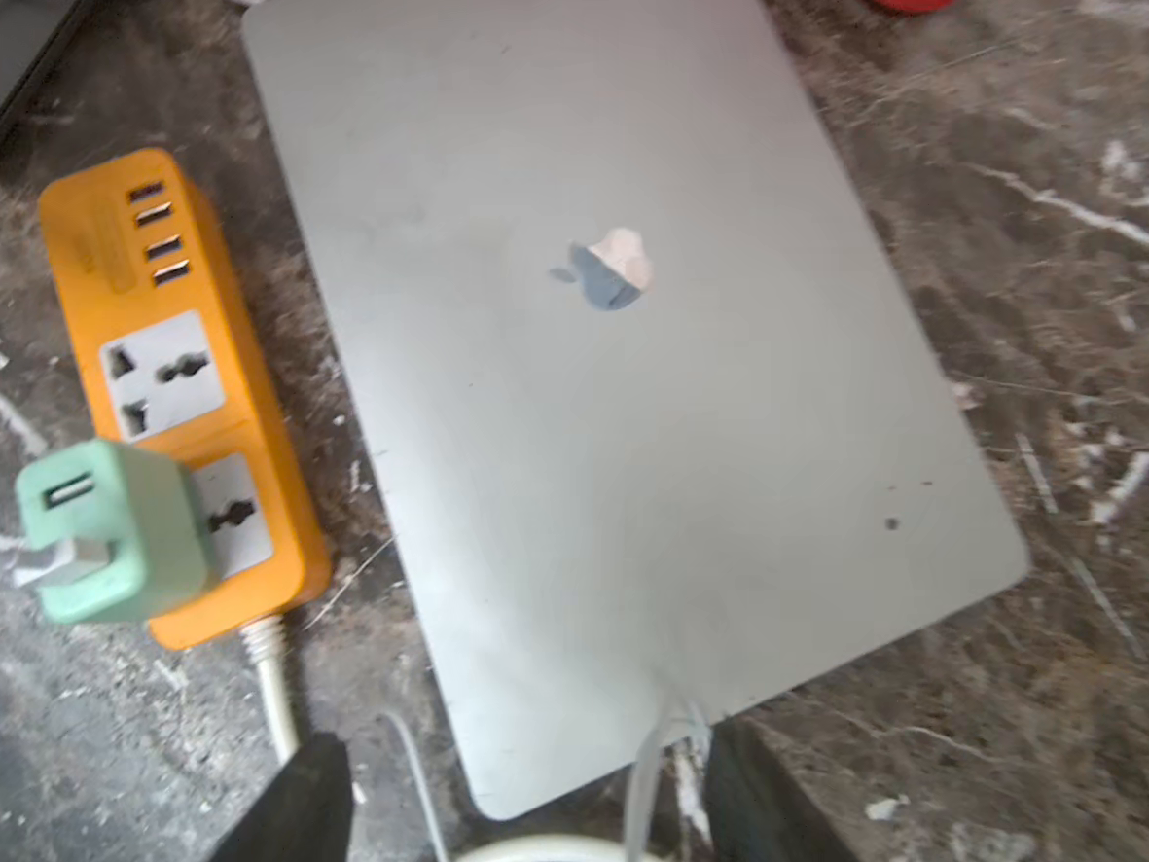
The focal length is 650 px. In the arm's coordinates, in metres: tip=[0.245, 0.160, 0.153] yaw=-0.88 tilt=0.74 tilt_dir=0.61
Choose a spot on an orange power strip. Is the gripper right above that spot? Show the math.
Orange power strip: pixel (163, 295)
Going straight down, the gripper lands at: (503, 662)
Gap right in the picture ~ -0.118 m
Gap up in the picture ~ 0.111 m
Picture right, in the arm's axes = (cos(yaw), sin(yaw)) = (cos(-0.88), sin(-0.88)) = (0.637, -0.771)
Picture up, in the arm's axes = (-sin(yaw), cos(yaw)) = (0.771, 0.637)
Move = gap right * picture right + gap up * picture up = -0.118 * (0.637, -0.771) + 0.111 * (0.771, 0.637) = (0.010, 0.162) m
New position = tip + move = (0.245, 0.160) + (0.010, 0.162) = (0.255, 0.322) m
Length of the move = sqrt(0.010**2 + 0.162**2) = 0.162 m
Lined up (within 0.02 m)? 0.162 >= 0.02, so no
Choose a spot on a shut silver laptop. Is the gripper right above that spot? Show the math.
Shut silver laptop: pixel (608, 416)
Going straight down, the gripper lands at: (503, 662)
Gap right in the picture ~ 0.037 m
Gap up in the picture ~ 0.079 m
Picture right, in the arm's axes = (cos(yaw), sin(yaw)) = (cos(-0.88), sin(-0.88)) = (0.637, -0.771)
Picture up, in the arm's axes = (-sin(yaw), cos(yaw)) = (0.771, 0.637)
Move = gap right * picture right + gap up * picture up = 0.037 * (0.637, -0.771) + 0.079 * (0.771, 0.637) = (0.084, 0.022) m
New position = tip + move = (0.245, 0.160) + (0.084, 0.022) = (0.329, 0.182) m
Length of the move = sqrt(0.084**2 + 0.022**2) = 0.087 m
Lined up (within 0.02 m)? 0.087 >= 0.02, so no
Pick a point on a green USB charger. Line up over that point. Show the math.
Green USB charger: pixel (114, 530)
Going straight down, the gripper lands at: (503, 662)
Gap right in the picture ~ -0.099 m
Gap up in the picture ~ 0.034 m
Picture right, in the arm's axes = (cos(yaw), sin(yaw)) = (cos(-0.88), sin(-0.88)) = (0.637, -0.771)
Picture up, in the arm's axes = (-sin(yaw), cos(yaw)) = (0.771, 0.637)
Move = gap right * picture right + gap up * picture up = -0.099 * (0.637, -0.771) + 0.034 * (0.771, 0.637) = (-0.037, 0.098) m
New position = tip + move = (0.245, 0.160) + (-0.037, 0.098) = (0.208, 0.258) m
Length of the move = sqrt((-0.037)**2 + 0.098**2) = 0.105 m
Lined up already (within 0.02 m)? 0.105 >= 0.02, so no
